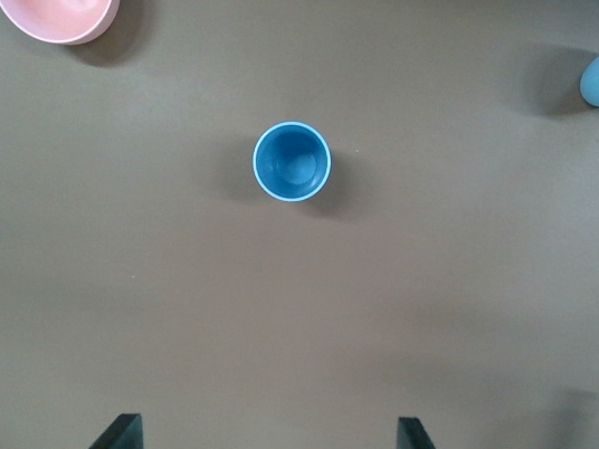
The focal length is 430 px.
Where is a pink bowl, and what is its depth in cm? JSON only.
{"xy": [59, 17], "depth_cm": 50.2}
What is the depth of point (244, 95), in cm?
52.7
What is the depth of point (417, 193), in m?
0.542
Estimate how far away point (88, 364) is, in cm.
61.2
